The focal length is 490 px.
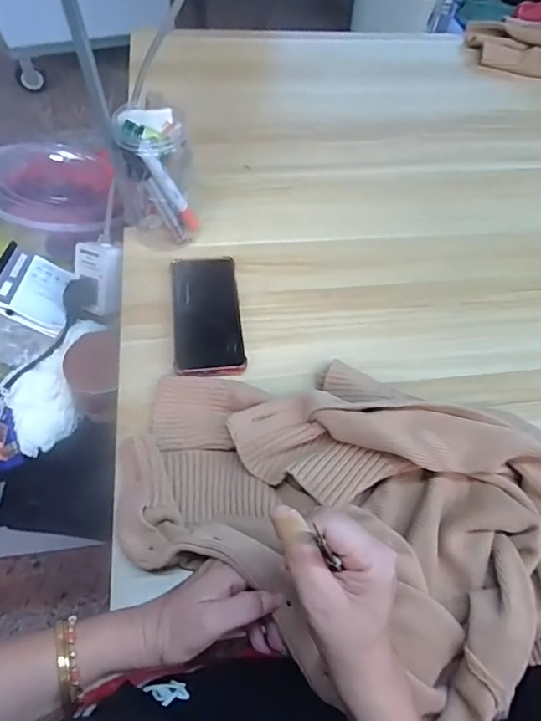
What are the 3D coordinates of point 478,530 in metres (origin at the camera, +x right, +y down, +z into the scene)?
(0.183, 0.150, 0.434)

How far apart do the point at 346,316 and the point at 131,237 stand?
29.1cm

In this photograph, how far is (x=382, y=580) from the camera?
30.4cm

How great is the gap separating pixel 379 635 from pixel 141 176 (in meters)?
0.493

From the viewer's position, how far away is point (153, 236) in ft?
2.091

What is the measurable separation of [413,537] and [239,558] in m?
0.157

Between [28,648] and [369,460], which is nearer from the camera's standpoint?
[28,648]

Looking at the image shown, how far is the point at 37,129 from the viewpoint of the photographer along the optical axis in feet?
6.208

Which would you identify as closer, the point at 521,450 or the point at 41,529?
the point at 521,450

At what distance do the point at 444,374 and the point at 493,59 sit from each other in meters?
0.693

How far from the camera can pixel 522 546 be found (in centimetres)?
42.8

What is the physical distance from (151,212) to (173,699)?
0.520 m

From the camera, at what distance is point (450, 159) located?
782 mm

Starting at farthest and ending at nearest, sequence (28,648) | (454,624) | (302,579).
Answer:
(454,624) > (28,648) > (302,579)

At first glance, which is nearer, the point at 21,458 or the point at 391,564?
the point at 391,564

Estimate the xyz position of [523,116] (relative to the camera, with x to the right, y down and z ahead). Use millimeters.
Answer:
(441, -425, 860)

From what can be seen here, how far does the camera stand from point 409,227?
0.673 meters

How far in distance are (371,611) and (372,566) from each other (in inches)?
1.04

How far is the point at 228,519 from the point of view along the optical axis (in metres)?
0.450

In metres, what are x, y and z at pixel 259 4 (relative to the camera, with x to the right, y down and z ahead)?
(-0.034, -1.085, 1.506)

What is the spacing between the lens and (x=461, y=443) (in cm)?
43.2

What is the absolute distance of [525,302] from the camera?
641mm

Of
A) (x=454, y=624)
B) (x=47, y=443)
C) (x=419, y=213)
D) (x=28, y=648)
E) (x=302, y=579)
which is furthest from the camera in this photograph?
(x=419, y=213)
